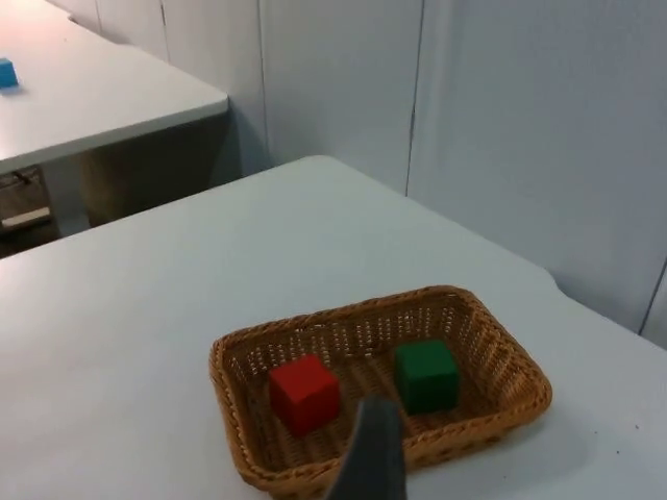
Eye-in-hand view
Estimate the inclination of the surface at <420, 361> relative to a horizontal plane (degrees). 1
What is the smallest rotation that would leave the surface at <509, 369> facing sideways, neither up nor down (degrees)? 19
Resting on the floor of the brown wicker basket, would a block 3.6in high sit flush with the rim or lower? no
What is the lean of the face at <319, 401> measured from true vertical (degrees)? 2
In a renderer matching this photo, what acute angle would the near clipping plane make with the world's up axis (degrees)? 34
